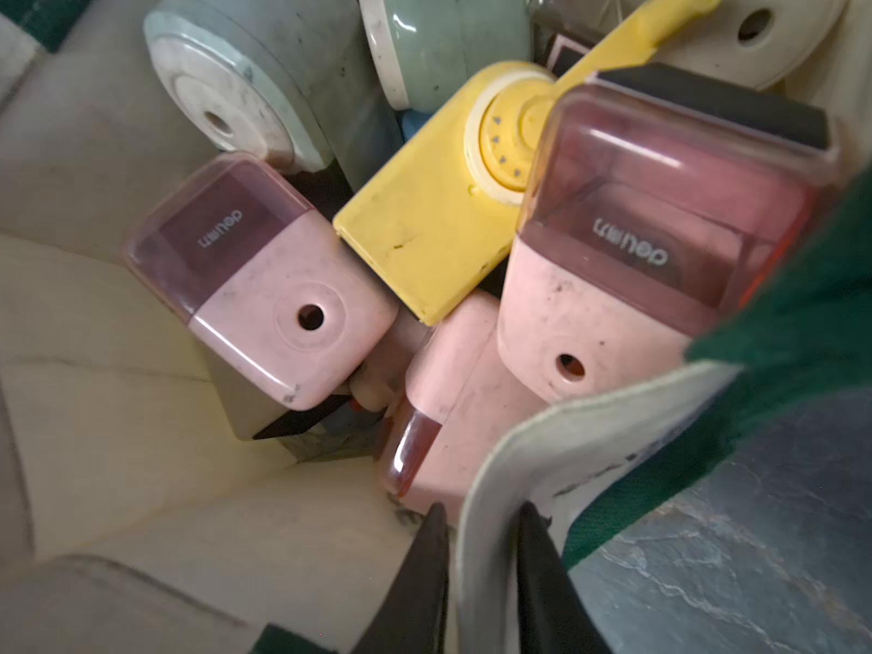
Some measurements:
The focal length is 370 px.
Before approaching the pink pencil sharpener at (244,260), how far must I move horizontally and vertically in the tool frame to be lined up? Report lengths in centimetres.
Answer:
left: 7.6; up: 5.1
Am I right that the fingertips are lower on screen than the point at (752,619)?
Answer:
no
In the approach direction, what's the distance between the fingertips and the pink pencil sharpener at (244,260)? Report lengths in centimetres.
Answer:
5.0
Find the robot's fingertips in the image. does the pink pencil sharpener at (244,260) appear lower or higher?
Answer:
higher
